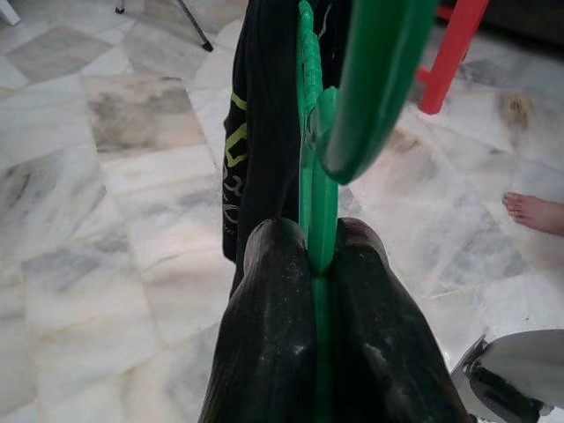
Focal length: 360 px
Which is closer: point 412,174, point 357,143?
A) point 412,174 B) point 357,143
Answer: B
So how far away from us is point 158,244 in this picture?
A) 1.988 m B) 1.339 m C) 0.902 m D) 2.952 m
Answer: C
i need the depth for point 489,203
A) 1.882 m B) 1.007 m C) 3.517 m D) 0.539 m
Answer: B
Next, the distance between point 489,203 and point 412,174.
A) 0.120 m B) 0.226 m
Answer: B
